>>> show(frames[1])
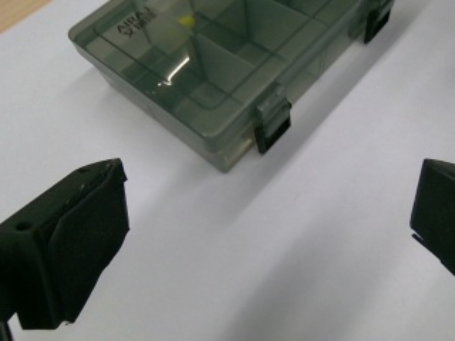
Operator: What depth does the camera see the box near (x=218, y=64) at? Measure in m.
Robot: 0.173 m
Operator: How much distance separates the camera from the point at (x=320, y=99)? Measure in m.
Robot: 0.204 m
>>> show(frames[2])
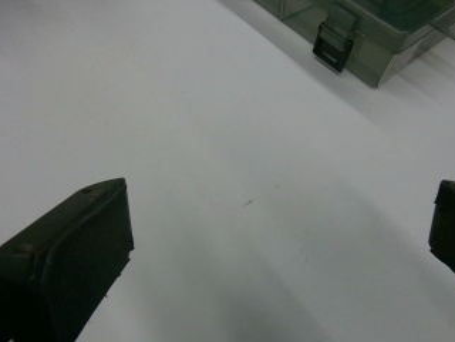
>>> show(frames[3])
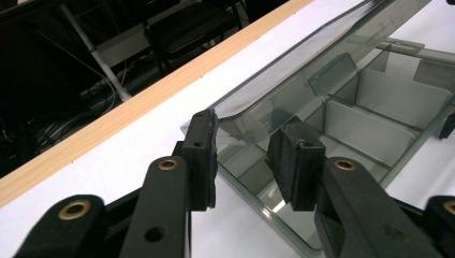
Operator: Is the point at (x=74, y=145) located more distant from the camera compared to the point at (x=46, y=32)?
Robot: No
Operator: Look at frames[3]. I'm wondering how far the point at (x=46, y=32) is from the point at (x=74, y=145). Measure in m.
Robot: 1.372 m
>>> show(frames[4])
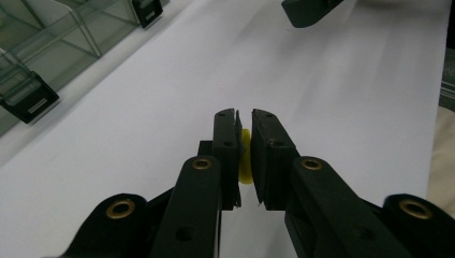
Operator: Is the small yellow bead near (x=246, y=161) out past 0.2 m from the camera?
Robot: No
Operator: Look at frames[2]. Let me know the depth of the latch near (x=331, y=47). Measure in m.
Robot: 0.206 m
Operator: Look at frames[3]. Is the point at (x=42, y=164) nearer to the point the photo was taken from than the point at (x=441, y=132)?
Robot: No
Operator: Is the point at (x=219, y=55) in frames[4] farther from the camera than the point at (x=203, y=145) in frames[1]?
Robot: Yes
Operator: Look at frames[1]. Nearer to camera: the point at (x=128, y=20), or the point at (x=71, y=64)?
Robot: The point at (x=128, y=20)
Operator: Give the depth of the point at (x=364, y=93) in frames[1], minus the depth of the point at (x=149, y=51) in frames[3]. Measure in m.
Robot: -1.681 m
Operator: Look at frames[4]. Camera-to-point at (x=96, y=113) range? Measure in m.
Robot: 0.161 m
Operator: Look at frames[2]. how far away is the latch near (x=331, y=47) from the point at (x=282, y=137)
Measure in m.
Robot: 0.076 m
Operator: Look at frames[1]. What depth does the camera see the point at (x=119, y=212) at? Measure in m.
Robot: 0.093 m
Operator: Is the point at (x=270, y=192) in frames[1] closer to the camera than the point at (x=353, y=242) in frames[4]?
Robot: No
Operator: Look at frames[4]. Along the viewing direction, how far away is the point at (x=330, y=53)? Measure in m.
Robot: 0.191 m
